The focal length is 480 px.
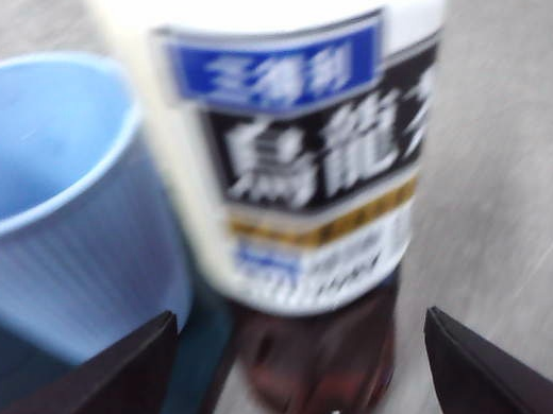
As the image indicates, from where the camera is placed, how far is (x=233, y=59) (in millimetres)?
63

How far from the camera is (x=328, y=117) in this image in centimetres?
7.0

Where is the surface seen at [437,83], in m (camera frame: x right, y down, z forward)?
(0.104, -0.080, 0.308)

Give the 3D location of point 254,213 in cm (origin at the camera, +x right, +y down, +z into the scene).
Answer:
(-0.4, 0.1, 8.5)

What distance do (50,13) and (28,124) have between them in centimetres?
27.9

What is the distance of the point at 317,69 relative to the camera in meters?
0.06

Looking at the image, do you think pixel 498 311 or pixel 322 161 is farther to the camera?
pixel 498 311

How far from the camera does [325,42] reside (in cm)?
6.2

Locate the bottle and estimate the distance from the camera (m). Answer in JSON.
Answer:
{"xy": [313, 149], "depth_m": 0.074}

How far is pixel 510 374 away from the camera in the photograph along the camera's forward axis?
0.09m

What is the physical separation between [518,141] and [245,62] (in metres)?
0.25

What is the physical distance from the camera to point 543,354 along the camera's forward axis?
190mm

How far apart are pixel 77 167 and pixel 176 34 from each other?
5.69 inches

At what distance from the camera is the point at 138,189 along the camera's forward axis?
0.14 meters

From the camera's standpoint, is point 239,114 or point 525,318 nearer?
point 239,114

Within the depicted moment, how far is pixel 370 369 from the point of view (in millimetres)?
150

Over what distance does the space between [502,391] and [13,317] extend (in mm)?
138

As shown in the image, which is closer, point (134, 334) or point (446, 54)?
point (134, 334)
